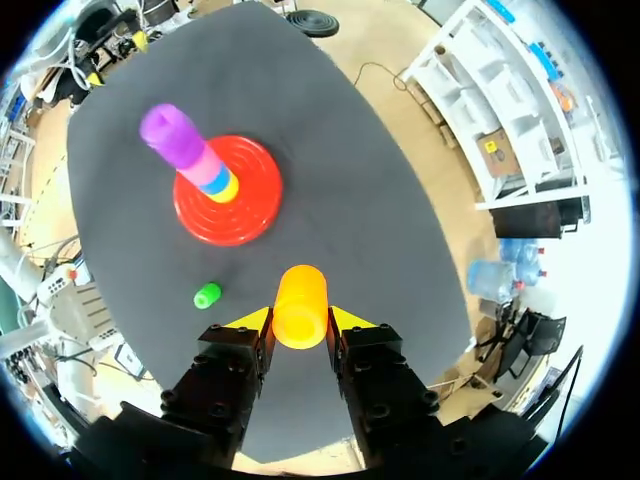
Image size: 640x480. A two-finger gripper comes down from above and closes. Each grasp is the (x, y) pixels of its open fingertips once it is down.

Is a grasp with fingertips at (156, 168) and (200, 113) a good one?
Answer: Yes

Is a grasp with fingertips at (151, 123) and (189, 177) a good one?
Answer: Yes

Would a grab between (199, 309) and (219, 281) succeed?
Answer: Yes

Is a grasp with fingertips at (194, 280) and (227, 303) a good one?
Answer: Yes

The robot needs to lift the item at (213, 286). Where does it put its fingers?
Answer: [[195, 293], [223, 295]]

